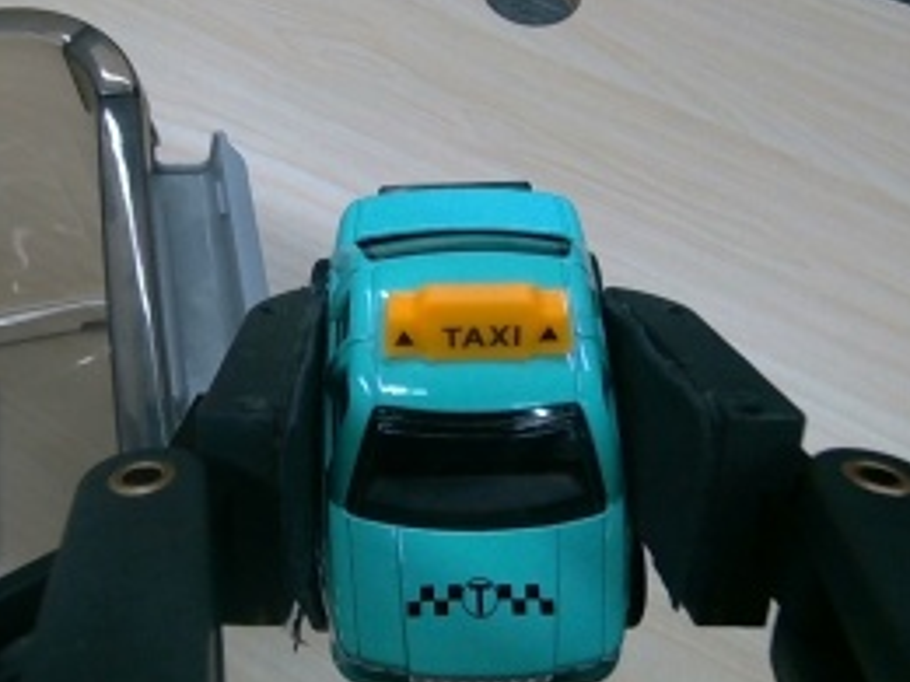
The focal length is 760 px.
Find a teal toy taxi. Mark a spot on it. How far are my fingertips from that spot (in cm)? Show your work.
Where the fingertips would meet: pixel (458, 341), depth: about 11.2 cm
Teal toy taxi: pixel (477, 550), depth: about 7.7 cm
Ahead = object depth - fingertip depth = 7.7 - 11.2 = -3.5 cm
Right of the fingertips: about -0.1 cm
Down from the fingertips: about 1.9 cm
Total distance = sqrt(ahead^2 + right^2 + down^2) = sqrt((-3.5)^2 + (-0.1)^2 + 1.9^2) = 4.0 cm
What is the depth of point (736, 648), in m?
0.253
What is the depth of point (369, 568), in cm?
7.9
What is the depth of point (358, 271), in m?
0.092
